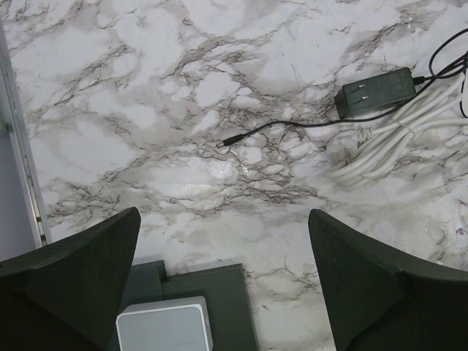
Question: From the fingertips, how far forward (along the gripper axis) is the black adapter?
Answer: 18.7 cm from the fingertips.

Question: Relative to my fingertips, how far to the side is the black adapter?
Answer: Looks like 16.0 cm to the right.

